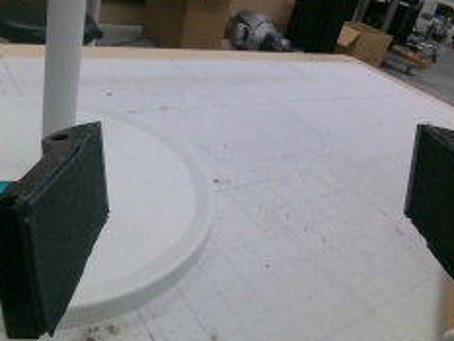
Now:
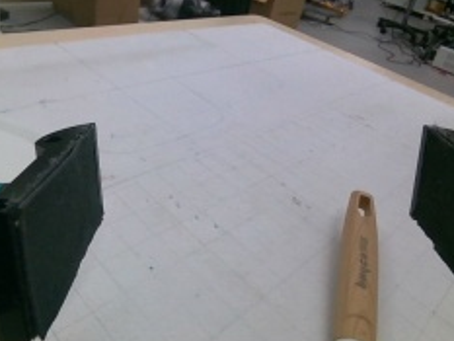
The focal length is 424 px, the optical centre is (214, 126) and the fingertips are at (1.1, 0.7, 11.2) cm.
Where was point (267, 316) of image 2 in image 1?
[376, 330]
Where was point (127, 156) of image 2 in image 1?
[240, 166]
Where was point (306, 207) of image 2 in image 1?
[409, 238]
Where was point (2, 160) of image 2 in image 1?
[145, 154]
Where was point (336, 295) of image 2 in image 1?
[443, 322]
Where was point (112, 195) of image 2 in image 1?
[227, 198]
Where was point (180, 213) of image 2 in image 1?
[290, 223]
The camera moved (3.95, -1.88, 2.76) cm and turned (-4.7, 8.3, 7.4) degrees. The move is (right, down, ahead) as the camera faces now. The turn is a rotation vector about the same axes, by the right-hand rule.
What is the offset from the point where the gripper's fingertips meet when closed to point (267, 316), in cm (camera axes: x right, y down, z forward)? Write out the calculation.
Same point in image 1: (376, 330)
Lens distortion: small
Without the rotation = (376, 330) rotated by (4.7, -8.3, -7.4) degrees = (325, 264)
Parallax in x = 325 - 267 = 58 px
Pixels from centre = 325 - 214 = 111 px
Depth = (focal length · move right - pixels from centre · move ahead) / parallax = (424 · 3.95 - 111 · 2.76) / 58 = (1674.8 - 306.36) / 58 = 1368.44 / 58 = 23.6 cm
Right of the camera = (x - centre x) · depth / focal length = (267 - 214) · 23.6 / 424 = 3.0 cm
Down from the camera = (y - centre y) · depth / focal length = (316 - 126) · 23.6 / 424 = 10.6 cm
Offset = (right, down, depth) - fingertips = (3.0, 10.6, 23.6) - (1.1, 0.7, 11.2) = (1.9, 9.9, 12.4) cm
Between the fingers? no
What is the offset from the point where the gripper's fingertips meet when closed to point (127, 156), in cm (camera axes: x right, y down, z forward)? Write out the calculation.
Same point in image 1: (240, 166)
Lens distortion: small
Without the rotation = (240, 166) rotated by (4.7, -8.3, -7.4) degrees = (181, 131)
Parallax in x = 181 - 127 = 54 px
Pixels from centre = 181 - 214 = -33 px
Depth = (focal length · move right - pixels from centre · move ahead) / parallax = (424 · 3.95 - (-33) · 2.76) / 54 = (1674.8 - (-91.08)) / 54 = 1765.88 / 54 = 32.7 cm
Right of the camera = (x - centre x) · depth / focal length = (127 - 214) · 32.7 / 424 = -6.7 cm
Down from the camera = (y - centre y) · depth / focal length = (156 - 126) · 32.7 / 424 = 2.3 cm
Offset = (right, down, depth) - fingertips = (-6.7, 2.3, 32.7) - (1.1, 0.7, 11.2) = (-7.8, 1.6, 21.5) cm
Between the fingers? no
